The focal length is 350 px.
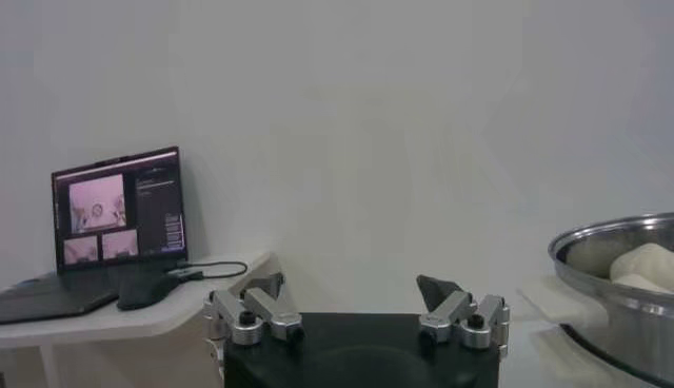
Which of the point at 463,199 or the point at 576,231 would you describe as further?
the point at 463,199

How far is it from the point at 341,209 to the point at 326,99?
234mm

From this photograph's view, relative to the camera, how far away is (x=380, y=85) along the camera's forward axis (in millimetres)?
709

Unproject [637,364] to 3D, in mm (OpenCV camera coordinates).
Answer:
(239, 135, 275)

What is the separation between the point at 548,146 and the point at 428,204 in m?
0.245

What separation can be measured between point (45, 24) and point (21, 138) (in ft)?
1.007

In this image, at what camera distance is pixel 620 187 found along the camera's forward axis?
2.027 feet

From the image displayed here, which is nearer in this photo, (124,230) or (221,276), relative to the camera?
(221,276)

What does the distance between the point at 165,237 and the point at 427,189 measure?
0.592 metres

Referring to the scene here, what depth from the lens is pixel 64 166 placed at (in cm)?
90.2

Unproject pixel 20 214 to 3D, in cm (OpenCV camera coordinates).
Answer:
(-87.1, 5.2, 93.9)

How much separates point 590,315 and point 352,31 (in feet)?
2.096

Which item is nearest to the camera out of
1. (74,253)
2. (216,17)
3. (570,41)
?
(570,41)

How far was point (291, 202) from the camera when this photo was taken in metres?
0.761

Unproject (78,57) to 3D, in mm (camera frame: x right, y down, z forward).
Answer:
(-664, -351, 875)

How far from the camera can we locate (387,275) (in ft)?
2.362

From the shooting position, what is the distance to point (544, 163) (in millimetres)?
646

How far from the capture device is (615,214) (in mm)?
620

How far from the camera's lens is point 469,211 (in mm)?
680

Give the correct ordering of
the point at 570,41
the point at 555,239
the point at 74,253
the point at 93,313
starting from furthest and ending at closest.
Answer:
1. the point at 74,253
2. the point at 570,41
3. the point at 93,313
4. the point at 555,239

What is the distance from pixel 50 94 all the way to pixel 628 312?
4.022 ft

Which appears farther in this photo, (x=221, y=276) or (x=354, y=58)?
(x=354, y=58)

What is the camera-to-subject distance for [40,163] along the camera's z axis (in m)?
0.918
